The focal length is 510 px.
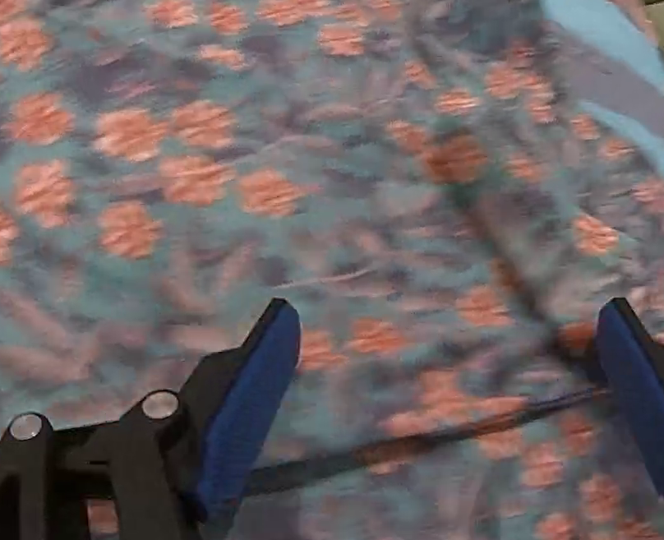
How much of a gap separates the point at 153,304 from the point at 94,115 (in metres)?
0.059

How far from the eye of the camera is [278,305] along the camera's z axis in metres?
0.118

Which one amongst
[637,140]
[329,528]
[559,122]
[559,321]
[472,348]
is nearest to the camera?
[329,528]

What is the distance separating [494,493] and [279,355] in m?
0.081

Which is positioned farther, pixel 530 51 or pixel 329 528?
pixel 530 51

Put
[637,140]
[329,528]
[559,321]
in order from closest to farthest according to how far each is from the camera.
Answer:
[329,528] → [559,321] → [637,140]

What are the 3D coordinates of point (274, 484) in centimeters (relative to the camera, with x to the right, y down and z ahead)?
(-1.6, 5.3, 11.7)

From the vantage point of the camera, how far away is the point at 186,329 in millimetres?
125

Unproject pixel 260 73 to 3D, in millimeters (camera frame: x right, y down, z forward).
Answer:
(-28, -70, 173)

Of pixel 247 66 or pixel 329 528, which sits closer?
pixel 329 528

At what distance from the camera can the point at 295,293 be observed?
144 mm

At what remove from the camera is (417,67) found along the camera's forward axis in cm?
21.7

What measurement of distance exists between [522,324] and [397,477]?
80mm

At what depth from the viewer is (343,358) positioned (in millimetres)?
141

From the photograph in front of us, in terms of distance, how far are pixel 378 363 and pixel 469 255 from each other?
61 mm

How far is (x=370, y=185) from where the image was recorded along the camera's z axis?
174 mm

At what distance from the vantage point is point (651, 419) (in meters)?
0.079

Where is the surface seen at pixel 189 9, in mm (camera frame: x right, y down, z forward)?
(-59, -94, 168)

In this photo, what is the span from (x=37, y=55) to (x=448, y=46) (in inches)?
7.64

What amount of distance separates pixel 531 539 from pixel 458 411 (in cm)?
5.0

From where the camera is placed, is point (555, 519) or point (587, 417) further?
point (587, 417)

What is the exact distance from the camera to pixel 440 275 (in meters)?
0.171

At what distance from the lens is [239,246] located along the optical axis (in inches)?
5.60
